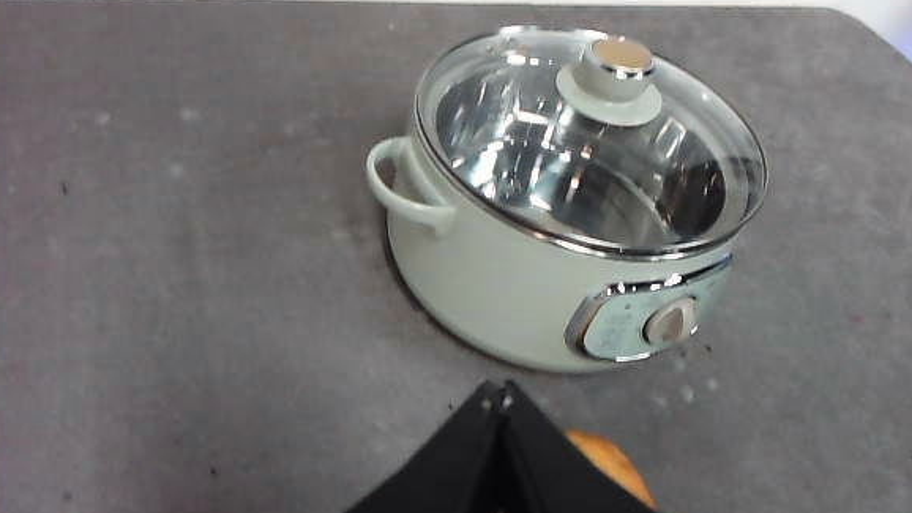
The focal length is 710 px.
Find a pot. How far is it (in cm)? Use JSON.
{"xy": [518, 283], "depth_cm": 42.5}
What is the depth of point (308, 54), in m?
0.72
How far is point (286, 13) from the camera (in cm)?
76.3
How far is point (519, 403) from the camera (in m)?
0.12
